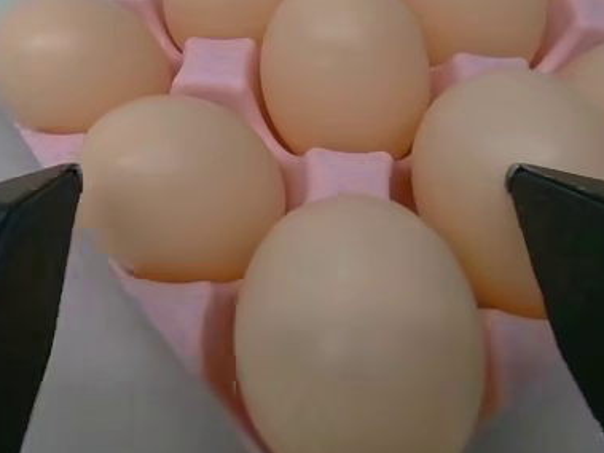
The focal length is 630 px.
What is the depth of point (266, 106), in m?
0.146
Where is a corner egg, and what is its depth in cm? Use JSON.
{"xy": [360, 348], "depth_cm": 8.5}
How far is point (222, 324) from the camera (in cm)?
11.3
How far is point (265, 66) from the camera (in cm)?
13.9
